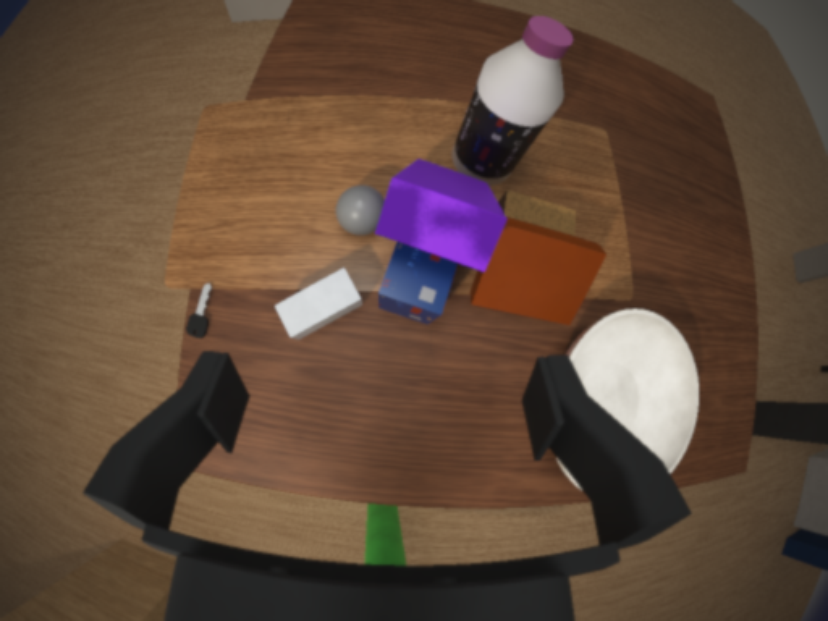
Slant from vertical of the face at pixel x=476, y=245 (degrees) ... 53°
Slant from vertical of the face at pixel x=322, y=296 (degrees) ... 90°
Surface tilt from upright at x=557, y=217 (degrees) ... 90°
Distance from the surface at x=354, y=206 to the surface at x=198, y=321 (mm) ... 172 mm
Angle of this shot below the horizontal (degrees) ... 81°
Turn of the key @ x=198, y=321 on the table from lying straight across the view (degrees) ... 76°
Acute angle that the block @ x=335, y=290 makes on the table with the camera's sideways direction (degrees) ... 29°
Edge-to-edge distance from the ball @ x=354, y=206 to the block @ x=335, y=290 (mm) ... 32 mm
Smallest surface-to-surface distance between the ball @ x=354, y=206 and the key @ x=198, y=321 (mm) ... 129 mm
